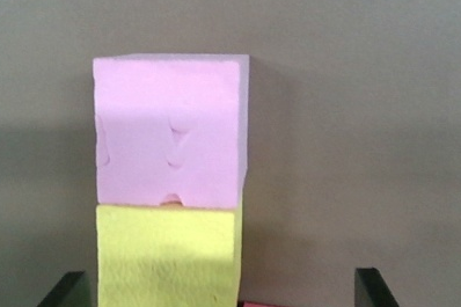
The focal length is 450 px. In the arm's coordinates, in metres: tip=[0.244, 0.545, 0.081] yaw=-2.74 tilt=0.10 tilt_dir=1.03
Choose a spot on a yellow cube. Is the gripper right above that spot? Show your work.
Yellow cube: pixel (170, 261)
Where the gripper would land: (232, 245)
Error right in the image ≈ -0.026 m
Error up in the image ≈ -0.007 m
Image right, in the arm's axes = (cos(yaw), sin(yaw)) = (cos(-2.74), sin(-2.74)) = (-0.920, -0.391)
Image up, in the arm's axes = (-sin(yaw), cos(yaw)) = (0.391, -0.920)
Move = error right × image right + error up × image up = -0.026 × (-0.920, -0.391) + (-0.007) × (0.391, -0.920) = (0.021, 0.017) m
New position = tip + move = (0.244, 0.545) + (0.021, 0.017) = (0.265, 0.562) m
Distance to move = √(0.021² + 0.017²) = 0.027 m
Lined up (within 0.02 m)? 0.027 ≥ 0.02, so no
